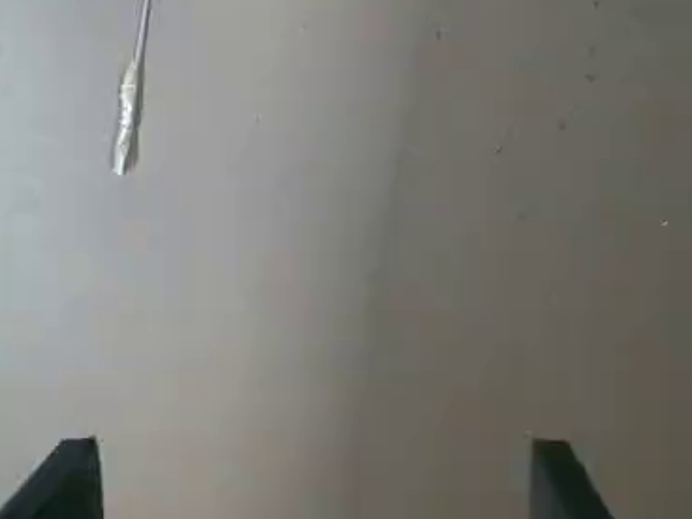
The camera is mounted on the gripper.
Measured from the camera, the surface at <64, 495> is 12.8 cm away.
The surface at <679, 61> sits 54.1 cm from the camera.
From the surface at <243, 501> to the surface at <79, 333> it is 20.3 cm.
The straight-line distance between the surface at <254, 378> and the surface at <47, 157> is 24.9 cm.
The distance separating the surface at <679, 61> and the surface at <395, 102> is roughly 22.0 cm.
The estimated depth of the surface at <79, 333> from the camera is 62.5 cm.
The camera is separated from the surface at <47, 157> by 58.7 cm.
Judging by eye, the surface at <243, 501> is 65.7 cm from the camera.
